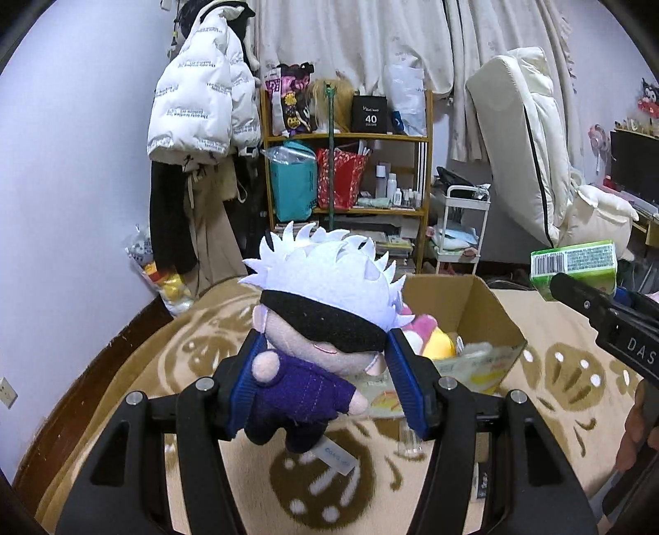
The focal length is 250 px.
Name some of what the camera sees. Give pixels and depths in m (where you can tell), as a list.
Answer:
- box (466, 309): 0.343 m
- tissue pack (577, 264)
- plush doll (317, 325): 0.103 m

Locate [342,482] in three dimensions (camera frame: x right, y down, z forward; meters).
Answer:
(0.017, 0.217, 0.189)

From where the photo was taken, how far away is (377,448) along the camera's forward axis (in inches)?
8.81

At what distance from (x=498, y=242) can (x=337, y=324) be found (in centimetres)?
158.1

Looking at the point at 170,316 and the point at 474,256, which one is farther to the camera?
the point at 170,316

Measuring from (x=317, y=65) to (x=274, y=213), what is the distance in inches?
30.28

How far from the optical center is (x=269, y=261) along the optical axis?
124 mm

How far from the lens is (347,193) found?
1.02 metres

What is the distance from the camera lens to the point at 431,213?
1.04m

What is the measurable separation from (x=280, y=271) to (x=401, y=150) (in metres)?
1.27

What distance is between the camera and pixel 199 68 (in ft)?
1.83

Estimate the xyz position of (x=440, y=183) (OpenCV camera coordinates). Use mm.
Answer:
(455, -338, 899)

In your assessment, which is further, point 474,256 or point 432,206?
point 432,206

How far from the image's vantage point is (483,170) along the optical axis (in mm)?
1079

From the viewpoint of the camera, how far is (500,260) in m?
1.33

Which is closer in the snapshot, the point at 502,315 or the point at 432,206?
the point at 502,315

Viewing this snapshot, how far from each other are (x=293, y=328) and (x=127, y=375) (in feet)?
1.54

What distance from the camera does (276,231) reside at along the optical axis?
108.4 cm
